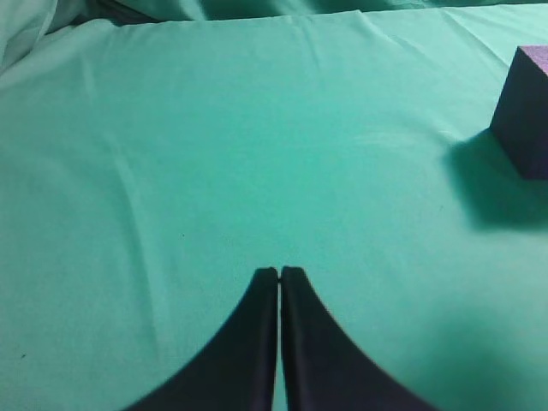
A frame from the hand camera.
Input: find the forward offset of the cube at 524,112 from the fingertips along the approach axis
Roughly is fine.
Output: 23 centimetres
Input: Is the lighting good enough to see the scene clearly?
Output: Yes, bright with soft shadows
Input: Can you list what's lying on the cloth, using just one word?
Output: Box
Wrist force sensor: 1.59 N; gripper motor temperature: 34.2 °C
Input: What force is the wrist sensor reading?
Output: 1.59 N
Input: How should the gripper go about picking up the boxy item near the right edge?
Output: Move over so it's fully in view, then grip it gently by opposite sides.
